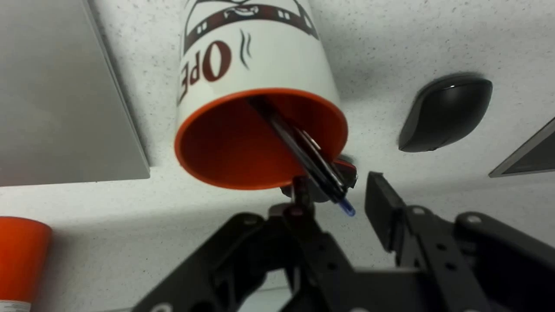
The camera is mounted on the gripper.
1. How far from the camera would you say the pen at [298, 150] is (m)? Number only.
0.169
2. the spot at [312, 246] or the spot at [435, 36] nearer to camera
spot at [312, 246]
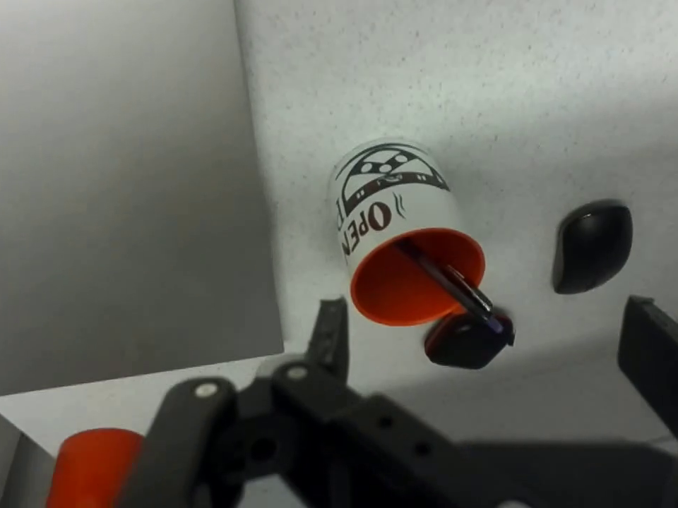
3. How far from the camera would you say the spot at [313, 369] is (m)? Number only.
0.119
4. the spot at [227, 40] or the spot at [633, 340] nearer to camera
spot at [633, 340]
